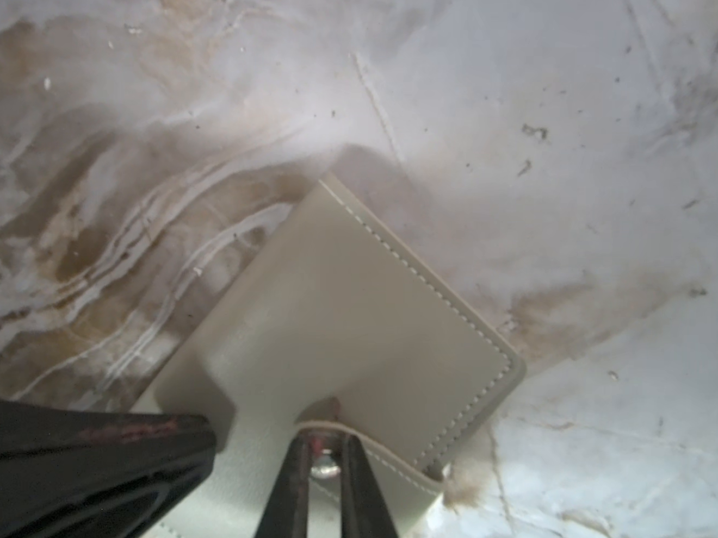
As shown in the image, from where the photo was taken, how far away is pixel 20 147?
0.092 meters

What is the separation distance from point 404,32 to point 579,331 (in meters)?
0.096

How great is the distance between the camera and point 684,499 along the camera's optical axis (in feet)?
0.442

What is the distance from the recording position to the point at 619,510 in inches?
5.25

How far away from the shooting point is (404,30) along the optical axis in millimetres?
97

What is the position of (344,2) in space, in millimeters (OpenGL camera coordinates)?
(-4, 66, -94)

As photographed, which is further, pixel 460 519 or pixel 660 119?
pixel 460 519

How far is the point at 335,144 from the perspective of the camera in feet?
0.330

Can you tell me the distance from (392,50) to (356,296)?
62mm

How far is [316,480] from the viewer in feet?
0.332

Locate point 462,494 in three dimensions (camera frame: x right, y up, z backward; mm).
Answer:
(33, -68, -127)

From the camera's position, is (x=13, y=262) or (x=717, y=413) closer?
(x=13, y=262)

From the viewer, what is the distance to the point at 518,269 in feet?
0.372

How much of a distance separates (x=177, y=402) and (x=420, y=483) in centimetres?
7.0

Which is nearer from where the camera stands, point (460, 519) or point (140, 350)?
point (140, 350)

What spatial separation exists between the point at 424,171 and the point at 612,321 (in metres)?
0.072

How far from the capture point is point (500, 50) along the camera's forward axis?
10.0 centimetres

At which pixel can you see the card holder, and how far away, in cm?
(348,320), 9.7 cm
